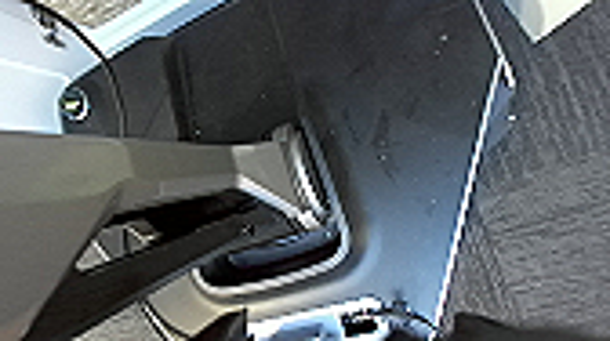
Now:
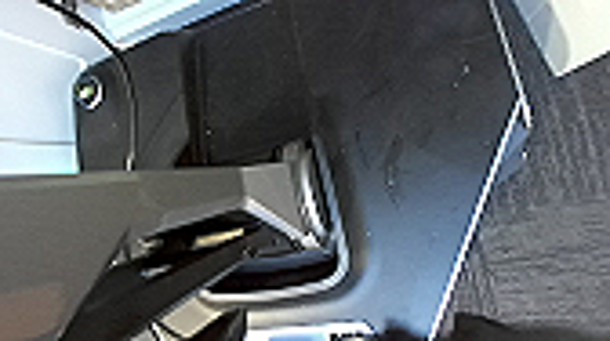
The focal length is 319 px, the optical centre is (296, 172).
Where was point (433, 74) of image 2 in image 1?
[413, 45]
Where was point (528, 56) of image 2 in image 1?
[506, 26]
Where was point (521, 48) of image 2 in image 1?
[497, 19]
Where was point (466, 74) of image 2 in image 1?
[445, 42]
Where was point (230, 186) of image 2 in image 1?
[222, 164]
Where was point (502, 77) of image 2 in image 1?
[480, 39]
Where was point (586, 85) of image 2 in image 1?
[564, 48]
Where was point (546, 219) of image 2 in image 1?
[541, 184]
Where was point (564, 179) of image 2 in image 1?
[554, 143]
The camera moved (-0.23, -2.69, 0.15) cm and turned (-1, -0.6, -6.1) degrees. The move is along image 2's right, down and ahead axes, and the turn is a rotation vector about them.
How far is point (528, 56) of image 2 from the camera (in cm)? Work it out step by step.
Match in image 1: (506, 26)
Lens distortion: small
With the camera's turn undone = (506, 26) rotated by (1, 0.6, 6.1) degrees = (527, 42)
Shift in y = 42 - 56 = -14 px
Pixels from centre = 42 - 172 = -130 px
Depth = (focal length × move down - pixels from centre × move ahead) / shift = (319 × (-2.69) - (-130) × 0.15) / (-14) = (-858.11 - (-19.5)) / (-14) = -838.61 / (-14) = 59.9 cm
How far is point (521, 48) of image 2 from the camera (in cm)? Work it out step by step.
Match in image 1: (497, 19)
Lens distortion: small
With the camera's turn undone = (497, 19) rotated by (1, 0.6, 6.1) degrees = (519, 34)
Shift in y = 34 - 48 = -14 px
Pixels from centre = 34 - 172 = -138 px
Depth = (focal length × move down - pixels from centre × move ahead) / shift = (319 × (-2.69) - (-138) × 0.15) / (-14) = (-858.11 - (-20.7)) / (-14) = -837.41 / (-14) = 59.8 cm
